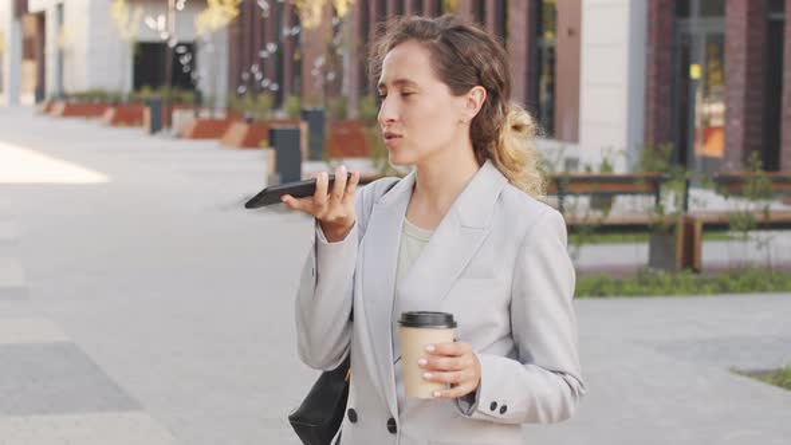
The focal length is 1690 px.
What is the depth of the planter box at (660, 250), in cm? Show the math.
Edge pixels: (662, 231), (662, 269)
Actual size: about 34.7 cm
Apparent size = 269 - 231 = 38 px
Distance from the camera = focal length * actual size / apparent size = 1690 * 34.7 / 38 = 1543.2 cm
